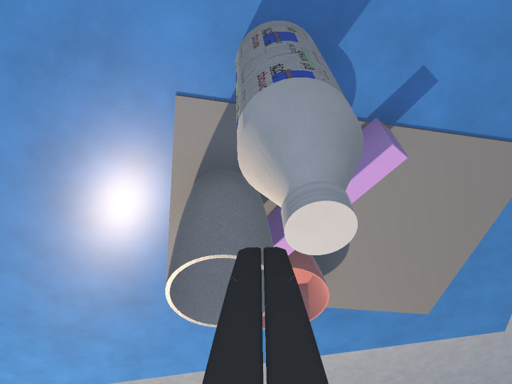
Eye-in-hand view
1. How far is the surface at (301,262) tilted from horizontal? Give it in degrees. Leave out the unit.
82
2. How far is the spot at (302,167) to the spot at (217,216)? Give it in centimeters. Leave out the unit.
14.7
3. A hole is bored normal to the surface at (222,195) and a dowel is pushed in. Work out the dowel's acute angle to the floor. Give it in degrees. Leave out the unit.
5
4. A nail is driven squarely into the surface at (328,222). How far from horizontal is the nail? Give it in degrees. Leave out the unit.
90
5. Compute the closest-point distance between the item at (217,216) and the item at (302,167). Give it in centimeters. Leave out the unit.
6.6
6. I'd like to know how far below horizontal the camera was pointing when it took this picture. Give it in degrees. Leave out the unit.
53
